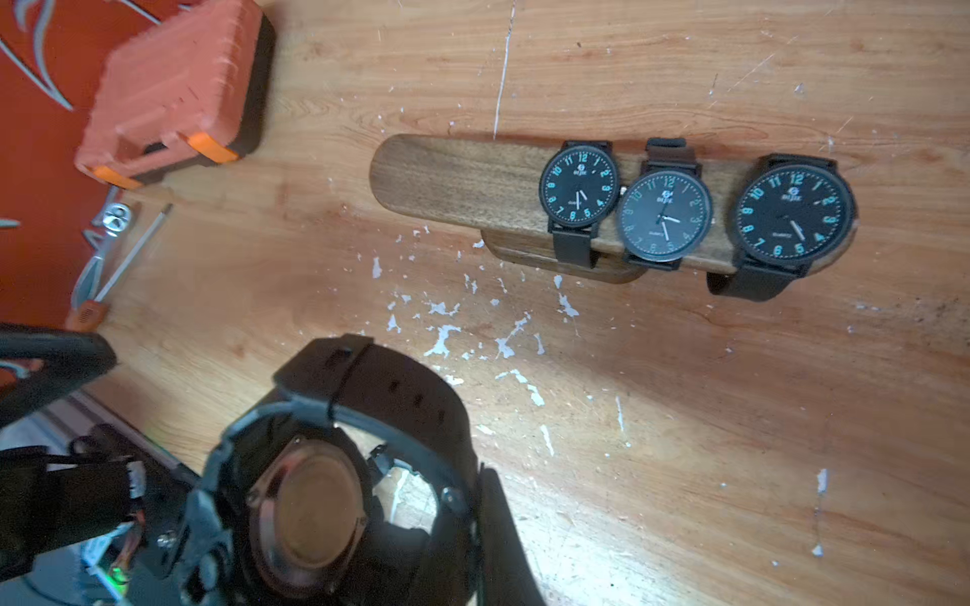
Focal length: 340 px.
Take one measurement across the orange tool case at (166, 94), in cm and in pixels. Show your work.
Real size: about 26.2 cm
Edges: (89, 117), (271, 65)
Size in the image = sqrt((271 - 89)^2 + (117 - 65)^2) = 189 px
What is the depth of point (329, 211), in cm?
35.5
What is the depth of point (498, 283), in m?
0.276
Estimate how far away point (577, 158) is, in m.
0.176
